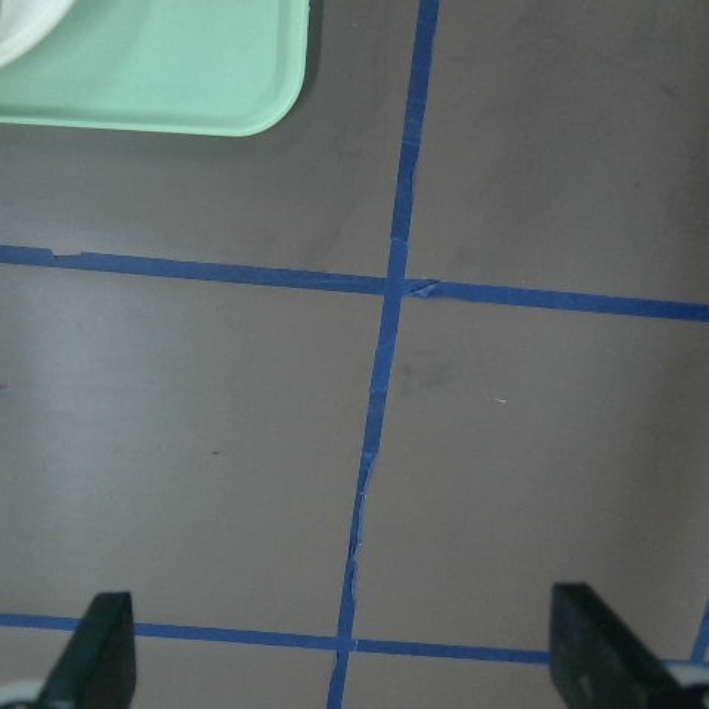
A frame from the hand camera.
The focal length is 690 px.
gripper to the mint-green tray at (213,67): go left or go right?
Left, as far as I can tell.
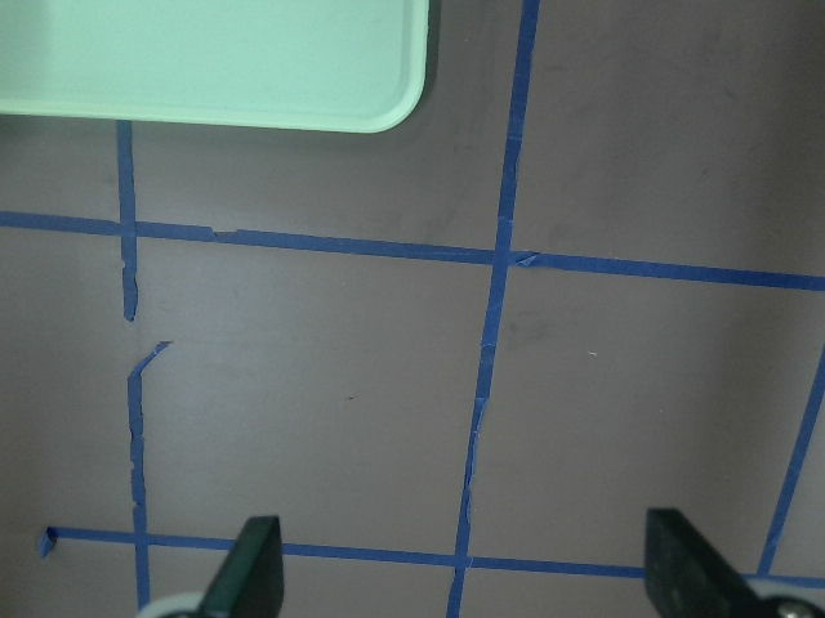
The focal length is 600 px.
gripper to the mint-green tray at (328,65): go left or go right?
Left, as far as I can tell.
